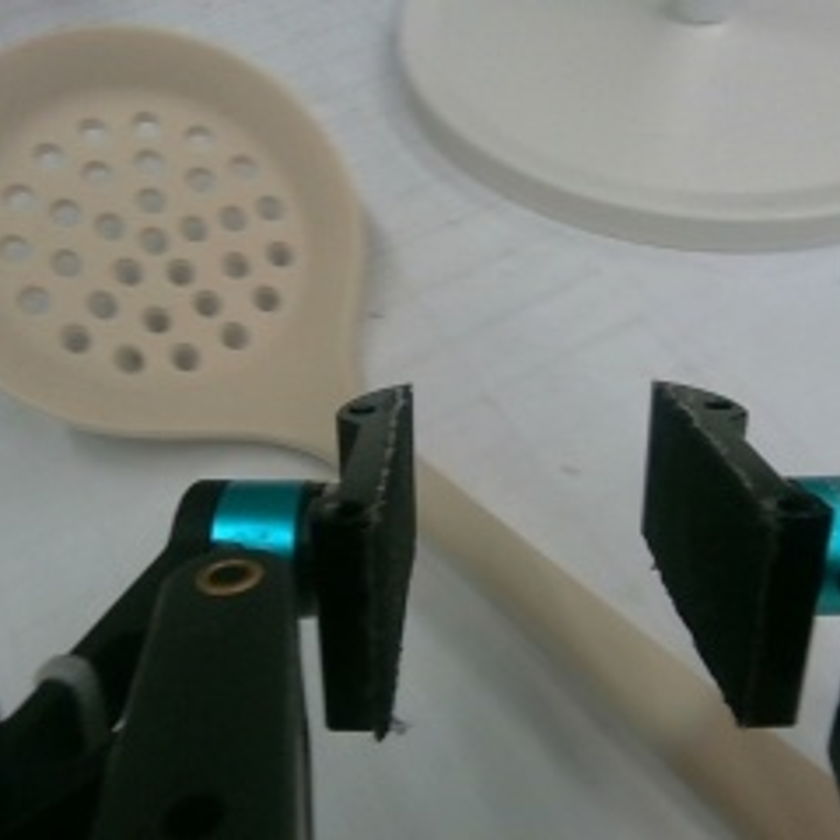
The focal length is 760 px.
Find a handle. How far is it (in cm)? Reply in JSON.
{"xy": [757, 778], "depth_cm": 13.3}
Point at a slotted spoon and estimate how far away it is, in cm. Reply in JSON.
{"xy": [131, 215], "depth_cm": 18.2}
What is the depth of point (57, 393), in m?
0.17
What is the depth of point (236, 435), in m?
0.18
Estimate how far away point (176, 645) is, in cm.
6.1
